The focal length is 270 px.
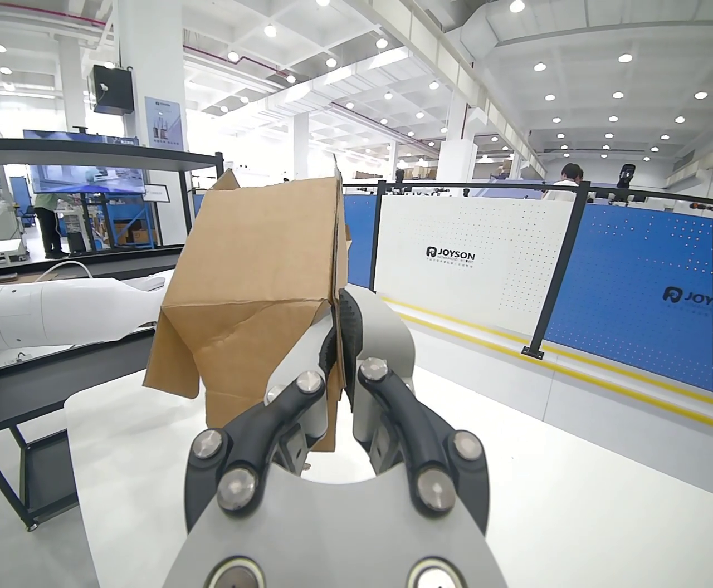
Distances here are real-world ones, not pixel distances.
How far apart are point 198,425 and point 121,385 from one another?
210mm

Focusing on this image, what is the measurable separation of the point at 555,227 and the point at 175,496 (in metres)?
1.935

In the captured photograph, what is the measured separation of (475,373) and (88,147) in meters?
2.024

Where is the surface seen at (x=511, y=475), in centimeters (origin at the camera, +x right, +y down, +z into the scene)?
(24.2, 26.3, 37.9)

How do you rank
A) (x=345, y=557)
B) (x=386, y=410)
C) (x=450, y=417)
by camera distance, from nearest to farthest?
(x=345, y=557) < (x=386, y=410) < (x=450, y=417)

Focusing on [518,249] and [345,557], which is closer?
[345,557]

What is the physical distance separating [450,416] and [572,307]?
61.37 inches

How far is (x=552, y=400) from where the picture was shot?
1448 millimetres

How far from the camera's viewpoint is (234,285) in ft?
0.431

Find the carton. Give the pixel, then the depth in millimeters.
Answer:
[255, 249], 139 millimeters

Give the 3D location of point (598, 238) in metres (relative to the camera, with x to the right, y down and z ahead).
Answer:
(1.384, -0.308, 1.379)

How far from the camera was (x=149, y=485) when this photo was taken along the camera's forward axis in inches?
13.52

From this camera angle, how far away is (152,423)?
438 mm

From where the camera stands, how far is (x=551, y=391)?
145.4 cm

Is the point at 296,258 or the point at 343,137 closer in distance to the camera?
the point at 296,258

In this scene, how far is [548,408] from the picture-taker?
1.450 meters

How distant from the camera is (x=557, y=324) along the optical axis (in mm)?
1585

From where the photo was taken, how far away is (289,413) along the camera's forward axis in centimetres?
7.3
